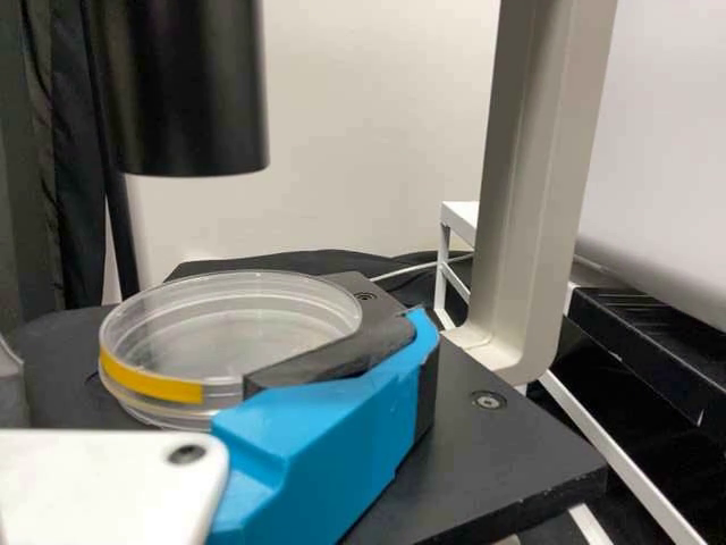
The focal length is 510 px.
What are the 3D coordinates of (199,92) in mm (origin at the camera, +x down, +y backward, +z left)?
(-43, -126, 39)

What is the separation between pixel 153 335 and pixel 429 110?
25.47 inches

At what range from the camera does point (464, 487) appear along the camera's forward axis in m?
0.14

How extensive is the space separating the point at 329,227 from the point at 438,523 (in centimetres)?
66.5

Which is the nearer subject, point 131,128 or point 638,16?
point 131,128

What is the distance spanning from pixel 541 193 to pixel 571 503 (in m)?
0.10

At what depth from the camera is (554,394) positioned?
361 millimetres

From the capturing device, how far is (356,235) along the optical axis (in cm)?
78.6

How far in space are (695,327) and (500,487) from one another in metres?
0.18

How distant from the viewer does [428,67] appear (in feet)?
2.37

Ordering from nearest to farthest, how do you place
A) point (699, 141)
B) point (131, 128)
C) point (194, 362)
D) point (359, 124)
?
1. point (131, 128)
2. point (194, 362)
3. point (699, 141)
4. point (359, 124)

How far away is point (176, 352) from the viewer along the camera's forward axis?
0.548 feet

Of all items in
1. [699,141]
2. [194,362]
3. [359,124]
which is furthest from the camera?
[359,124]

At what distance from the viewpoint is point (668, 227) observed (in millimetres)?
255

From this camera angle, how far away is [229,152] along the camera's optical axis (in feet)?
0.44

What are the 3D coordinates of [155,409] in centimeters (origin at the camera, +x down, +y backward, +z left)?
(4.2, -15.2, 6.0)

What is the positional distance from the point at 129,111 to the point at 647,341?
24.3cm

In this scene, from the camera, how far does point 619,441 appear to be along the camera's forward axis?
1.013 ft

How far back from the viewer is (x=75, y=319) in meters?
0.22

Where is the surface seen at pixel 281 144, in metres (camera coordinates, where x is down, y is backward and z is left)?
(-0.174, -0.720, 0.109)

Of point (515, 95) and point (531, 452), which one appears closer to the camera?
point (531, 452)

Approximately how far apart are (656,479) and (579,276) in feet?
0.40

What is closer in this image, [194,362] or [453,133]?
[194,362]
